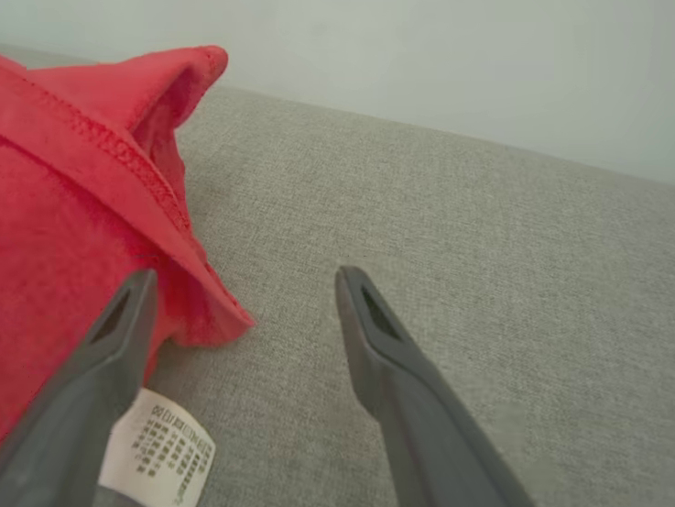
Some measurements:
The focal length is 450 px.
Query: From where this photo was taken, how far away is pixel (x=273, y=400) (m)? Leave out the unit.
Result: 0.145
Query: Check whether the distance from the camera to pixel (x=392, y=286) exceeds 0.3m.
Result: No
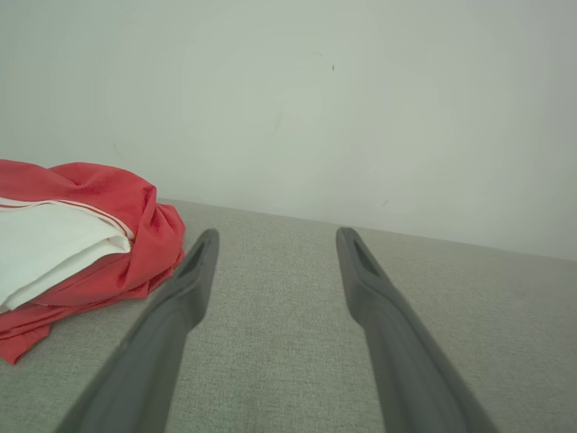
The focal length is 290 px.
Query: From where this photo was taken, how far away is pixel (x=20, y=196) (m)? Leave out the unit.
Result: 0.249
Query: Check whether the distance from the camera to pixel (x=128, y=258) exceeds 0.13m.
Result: Yes
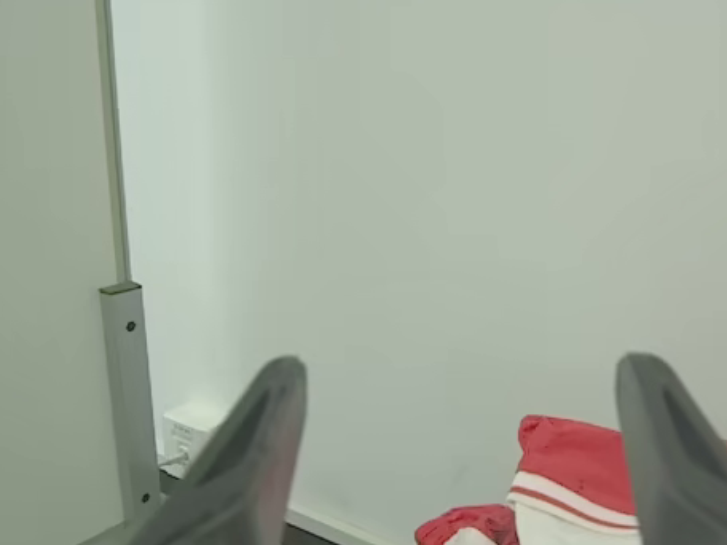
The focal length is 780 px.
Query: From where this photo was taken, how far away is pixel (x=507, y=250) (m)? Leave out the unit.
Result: 0.737
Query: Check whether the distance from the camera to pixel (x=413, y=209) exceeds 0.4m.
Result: Yes
